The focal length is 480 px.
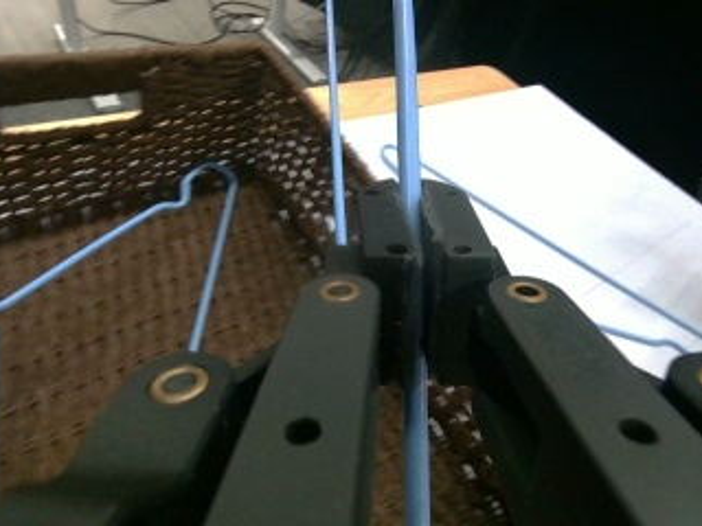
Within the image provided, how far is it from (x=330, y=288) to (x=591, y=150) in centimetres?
65.3

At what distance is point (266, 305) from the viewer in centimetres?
33.8

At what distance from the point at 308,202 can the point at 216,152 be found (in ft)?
0.34

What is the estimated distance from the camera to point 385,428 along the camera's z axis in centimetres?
29.7

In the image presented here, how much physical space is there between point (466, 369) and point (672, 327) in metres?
0.44

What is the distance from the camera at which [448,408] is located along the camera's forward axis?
27.6 cm

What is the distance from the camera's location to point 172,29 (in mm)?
1868

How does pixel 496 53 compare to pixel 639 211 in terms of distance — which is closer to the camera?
pixel 639 211

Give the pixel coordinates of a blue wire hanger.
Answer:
(411, 132)

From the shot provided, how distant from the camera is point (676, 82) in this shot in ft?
3.70

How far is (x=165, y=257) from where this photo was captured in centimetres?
34.6

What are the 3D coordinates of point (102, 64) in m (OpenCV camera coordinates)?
(-0.149, -0.119, 0.292)

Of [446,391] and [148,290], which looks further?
[148,290]

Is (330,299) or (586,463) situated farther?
(330,299)

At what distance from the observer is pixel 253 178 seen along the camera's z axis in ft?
1.36

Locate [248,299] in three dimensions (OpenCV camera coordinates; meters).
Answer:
(-0.071, 0.025, 0.339)

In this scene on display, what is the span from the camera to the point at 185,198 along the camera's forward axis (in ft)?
1.16

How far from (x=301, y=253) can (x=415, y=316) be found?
11.21 inches
